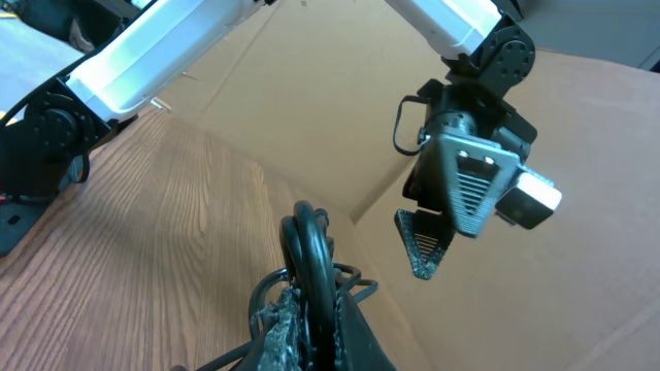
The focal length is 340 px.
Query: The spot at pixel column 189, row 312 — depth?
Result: It's roughly 16.1 in from the lens.
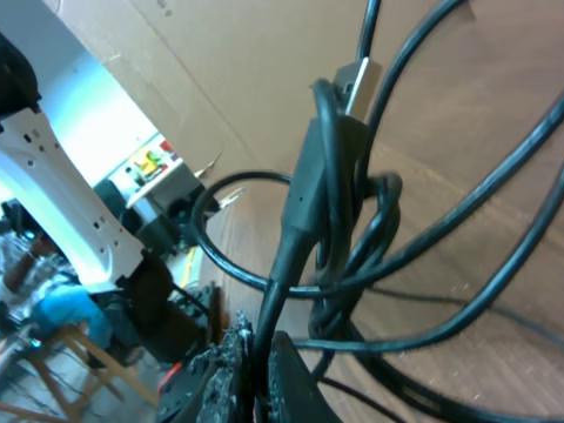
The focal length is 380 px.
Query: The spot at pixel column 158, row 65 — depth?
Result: It's roughly 35.1 in from the lens.
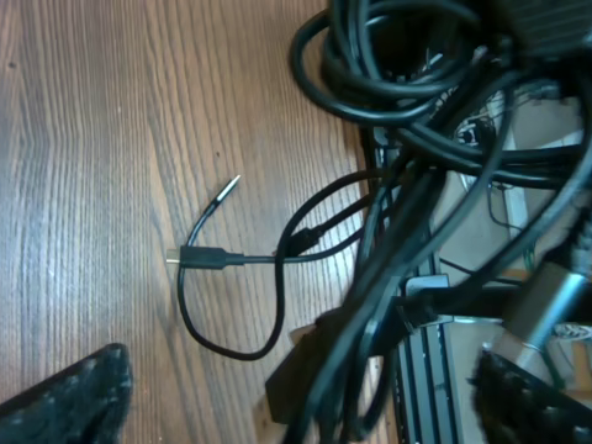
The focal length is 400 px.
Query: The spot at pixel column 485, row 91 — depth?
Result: It's roughly 4.5 in from the lens.
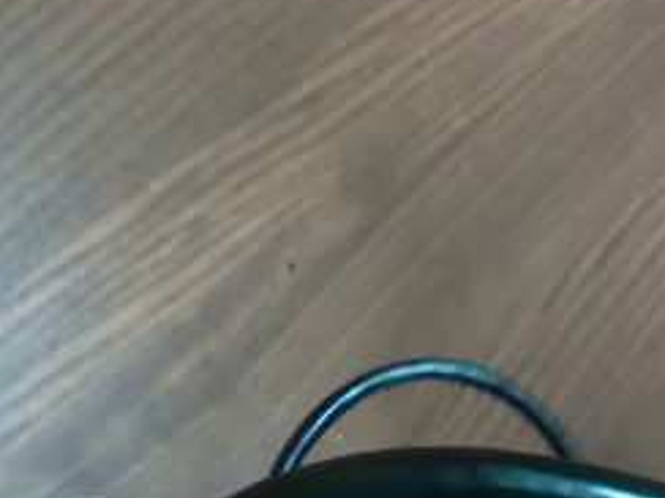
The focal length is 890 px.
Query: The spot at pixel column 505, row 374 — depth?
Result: It's roughly 18.2 in from the lens.
